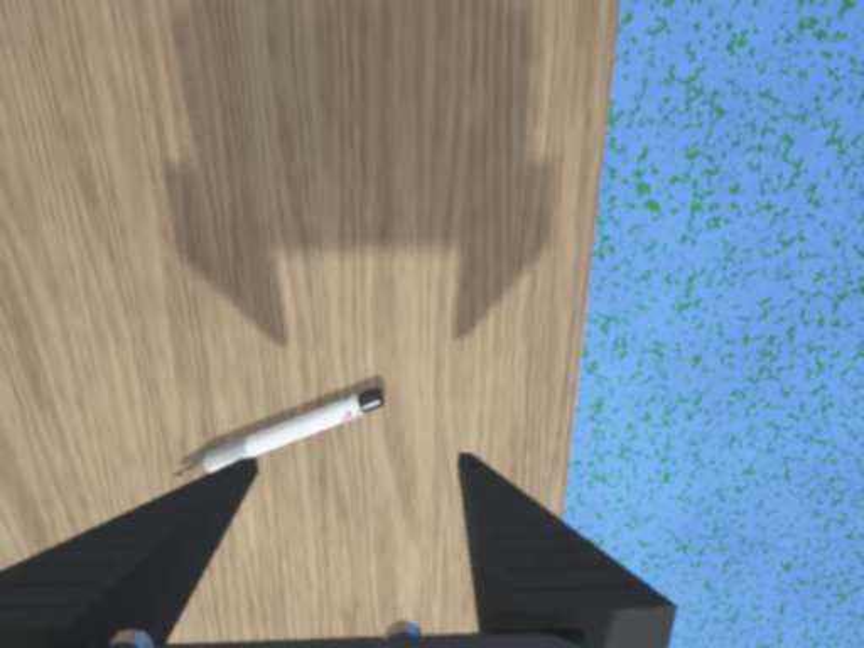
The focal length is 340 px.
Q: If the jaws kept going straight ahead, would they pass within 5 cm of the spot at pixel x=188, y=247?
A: no
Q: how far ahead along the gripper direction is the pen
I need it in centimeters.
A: 3.1
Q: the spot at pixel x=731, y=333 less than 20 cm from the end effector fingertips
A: yes
